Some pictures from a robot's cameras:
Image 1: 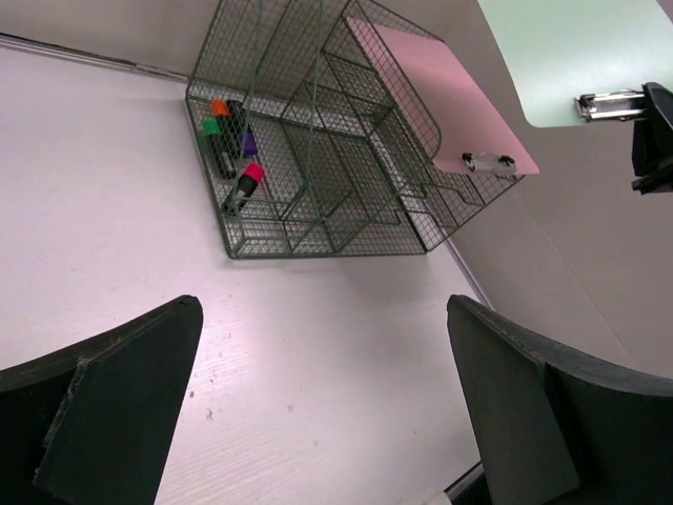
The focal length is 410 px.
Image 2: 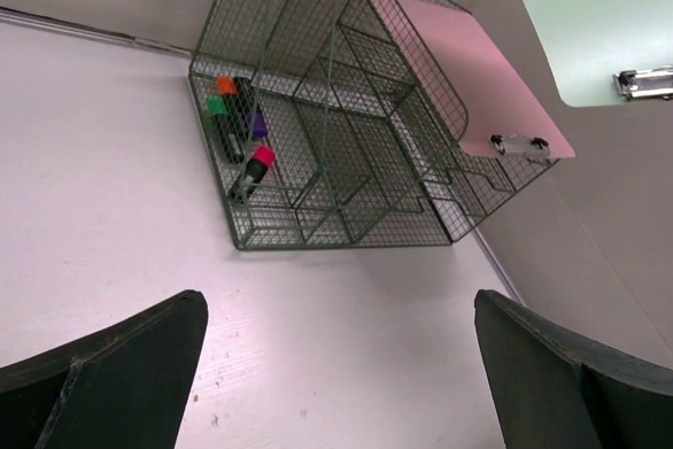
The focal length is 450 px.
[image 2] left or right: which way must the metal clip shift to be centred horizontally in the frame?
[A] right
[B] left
B

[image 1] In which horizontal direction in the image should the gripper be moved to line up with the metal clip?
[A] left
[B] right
B

